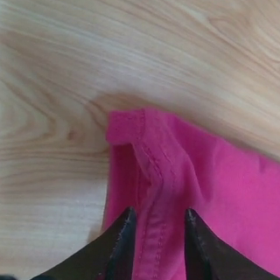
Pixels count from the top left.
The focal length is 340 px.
What's the range from the camera to the pink shirt @ <270, 232>?

It's 22.3 cm away.

Compute the lateral displacement of the pink shirt @ <270, 232> from the center of the fingertips.

Looks like 7.2 cm right.

